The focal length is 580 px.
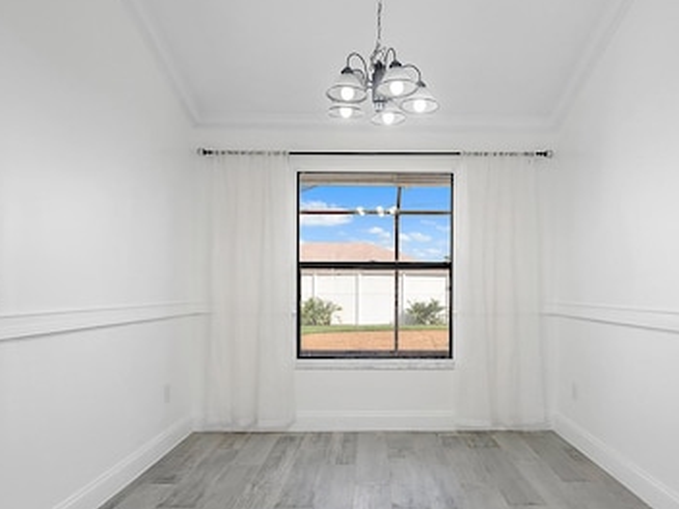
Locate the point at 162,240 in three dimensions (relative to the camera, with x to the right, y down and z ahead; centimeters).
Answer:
(-118, -8, 399)

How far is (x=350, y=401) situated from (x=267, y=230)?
1.50m

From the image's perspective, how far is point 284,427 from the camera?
174 inches

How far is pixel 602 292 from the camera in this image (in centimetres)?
353

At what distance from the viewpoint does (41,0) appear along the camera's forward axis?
262 centimetres

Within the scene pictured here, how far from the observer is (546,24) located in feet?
11.8

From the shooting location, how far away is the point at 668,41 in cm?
284

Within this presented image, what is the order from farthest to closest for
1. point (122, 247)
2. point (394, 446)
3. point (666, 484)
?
point (394, 446), point (122, 247), point (666, 484)

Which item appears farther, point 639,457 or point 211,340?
point 211,340

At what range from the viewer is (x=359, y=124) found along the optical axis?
4527 mm

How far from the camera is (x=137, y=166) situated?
3594 millimetres

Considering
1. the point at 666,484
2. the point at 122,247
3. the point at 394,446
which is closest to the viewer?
the point at 666,484

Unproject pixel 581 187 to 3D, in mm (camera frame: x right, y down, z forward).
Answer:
(1677, -450, 3929)

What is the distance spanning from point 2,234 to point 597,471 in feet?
11.0

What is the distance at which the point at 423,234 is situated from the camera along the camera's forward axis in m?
4.80

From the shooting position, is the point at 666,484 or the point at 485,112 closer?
the point at 666,484

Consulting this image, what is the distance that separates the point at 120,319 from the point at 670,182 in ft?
9.74

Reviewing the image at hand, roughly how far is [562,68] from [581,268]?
1363 mm

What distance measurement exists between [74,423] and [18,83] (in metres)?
1.50

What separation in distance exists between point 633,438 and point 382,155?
272cm

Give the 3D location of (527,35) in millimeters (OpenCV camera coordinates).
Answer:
(1189, -1359, 3681)

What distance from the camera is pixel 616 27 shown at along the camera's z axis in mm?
3427
